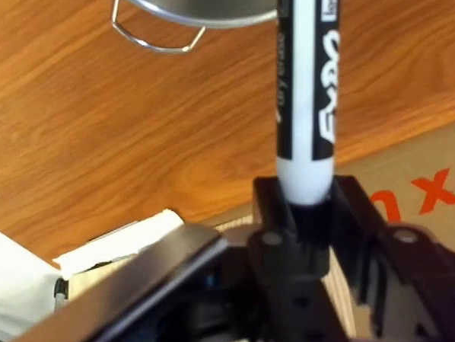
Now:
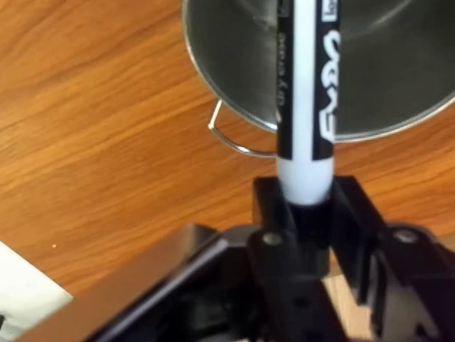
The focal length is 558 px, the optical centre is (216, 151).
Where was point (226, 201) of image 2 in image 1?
[162, 129]
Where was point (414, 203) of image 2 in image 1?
[348, 116]
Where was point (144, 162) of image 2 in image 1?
[73, 92]
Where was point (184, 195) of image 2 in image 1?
[118, 125]
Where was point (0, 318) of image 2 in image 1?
out of view
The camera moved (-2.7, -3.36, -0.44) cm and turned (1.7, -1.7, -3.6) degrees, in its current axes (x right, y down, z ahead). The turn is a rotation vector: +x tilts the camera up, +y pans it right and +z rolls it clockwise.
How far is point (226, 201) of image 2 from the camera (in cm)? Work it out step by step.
Same point in image 1: (162, 129)
Lens distortion: small
Without the rotation = (162, 129) rotated by (-1.7, 1.7, 3.6) degrees = (180, 143)
Shift in y = 143 - 201 = -58 px
Pixels from centre = 143 - 151 = -8 px
Depth = (focal length × move down - pixels from centre × move ahead) / shift = (558 × (-3.36) - (-8) × (-0.44)) / (-58) = (-1874.88 - 3.52) / (-58) = -1878.4 / (-58) = 32.4 cm
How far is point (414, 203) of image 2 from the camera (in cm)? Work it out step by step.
Same point in image 1: (348, 116)
Lens distortion: small
Without the rotation = (348, 116) rotated by (-1.7, 1.7, 3.6) degrees = (367, 141)
Shift in y = 141 - 203 = -62 px
Pixels from centre = 141 - 151 = -10 px
Depth = (focal length × move down - pixels from centre × move ahead) / shift = (558 × (-3.36) - (-10) × (-0.44)) / (-62) = (-1874.88 - 4.4) / (-62) = -1879.28 / (-62) = 30.3 cm
